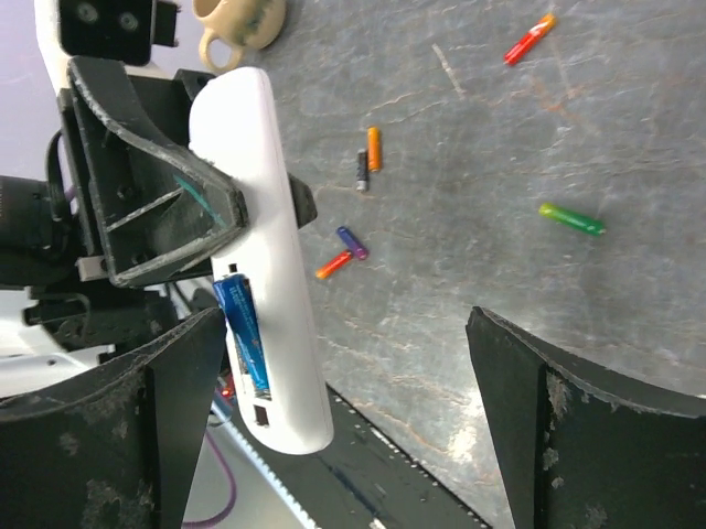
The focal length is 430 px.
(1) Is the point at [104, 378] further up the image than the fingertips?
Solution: No.
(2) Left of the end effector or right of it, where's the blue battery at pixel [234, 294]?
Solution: Left.
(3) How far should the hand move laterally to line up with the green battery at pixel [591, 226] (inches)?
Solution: 6.4 in right.
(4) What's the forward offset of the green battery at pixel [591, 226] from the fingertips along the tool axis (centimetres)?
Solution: Approx. 11.8 cm.
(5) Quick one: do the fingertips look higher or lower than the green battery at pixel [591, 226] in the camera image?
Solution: Lower.
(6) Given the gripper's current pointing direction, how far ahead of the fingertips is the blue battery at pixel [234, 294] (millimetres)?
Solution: Approx. 8 mm.
